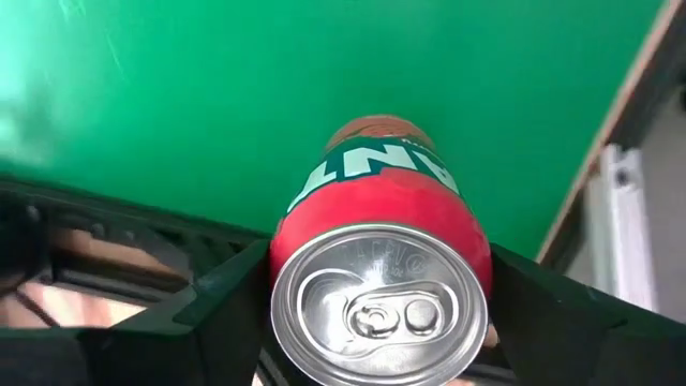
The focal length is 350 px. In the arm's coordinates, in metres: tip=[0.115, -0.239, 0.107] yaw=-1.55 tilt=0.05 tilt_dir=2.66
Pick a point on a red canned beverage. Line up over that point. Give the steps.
Red canned beverage: pixel (375, 216)
Going straight down, the gripper lands at: (378, 256)
Error right in the picture ≈ -0.002 m
Error up in the picture ≈ 0.026 m
Picture right, in the arm's axes = (cos(yaw), sin(yaw)) = (cos(-1.55), sin(-1.55)) = (0.021, -1.000)
Picture up, in the arm's axes = (-sin(yaw), cos(yaw)) = (1.000, 0.021)
Move = error right * picture right + error up * picture up = -0.002 * (0.021, -1.000) + 0.026 * (1.000, 0.021) = (0.026, 0.003) m
Goal = tip + move = (0.115, -0.239) + (0.026, 0.003) = (0.141, -0.236) m
Distance to move = sqrt(0.026^2 + 0.003^2) = 0.026 m
Lined up to begin with (within 0.02 m)? 0.026 >= 0.02, so no
